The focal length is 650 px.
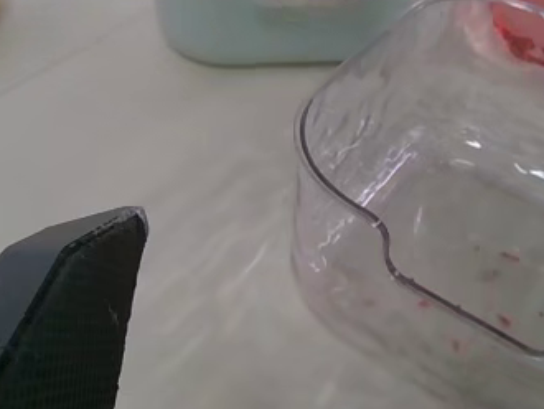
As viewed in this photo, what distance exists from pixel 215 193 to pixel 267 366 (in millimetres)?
81

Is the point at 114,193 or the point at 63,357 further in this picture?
the point at 114,193

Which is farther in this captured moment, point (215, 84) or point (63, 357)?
point (215, 84)

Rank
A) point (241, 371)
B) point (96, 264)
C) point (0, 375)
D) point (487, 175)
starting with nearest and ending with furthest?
point (0, 375), point (96, 264), point (241, 371), point (487, 175)

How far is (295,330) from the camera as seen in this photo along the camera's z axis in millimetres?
232

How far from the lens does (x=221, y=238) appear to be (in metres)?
0.258

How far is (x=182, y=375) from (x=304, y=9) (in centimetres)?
18.5

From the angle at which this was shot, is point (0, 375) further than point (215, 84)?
No

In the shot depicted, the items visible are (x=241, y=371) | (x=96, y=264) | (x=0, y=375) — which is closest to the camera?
(x=0, y=375)

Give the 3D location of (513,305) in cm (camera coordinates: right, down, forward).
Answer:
(9.2, 3.8, 24.2)

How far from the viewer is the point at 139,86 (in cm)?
32.5

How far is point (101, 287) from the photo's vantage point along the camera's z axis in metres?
0.081

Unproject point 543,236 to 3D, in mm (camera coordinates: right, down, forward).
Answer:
(115, 14, 269)

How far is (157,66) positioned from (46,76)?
0.054 metres

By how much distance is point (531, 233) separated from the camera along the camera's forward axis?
0.886 ft

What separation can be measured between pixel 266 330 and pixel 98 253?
0.157 m

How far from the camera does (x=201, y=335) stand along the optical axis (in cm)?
22.9

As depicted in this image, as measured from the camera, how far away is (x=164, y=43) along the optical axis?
1.152 ft

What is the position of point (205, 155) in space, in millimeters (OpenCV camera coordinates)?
(-29, -22, 290)

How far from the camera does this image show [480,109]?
32.1 centimetres

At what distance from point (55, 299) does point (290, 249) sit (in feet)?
0.611

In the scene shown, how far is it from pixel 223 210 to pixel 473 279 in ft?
0.339

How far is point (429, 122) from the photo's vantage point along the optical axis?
0.309 metres
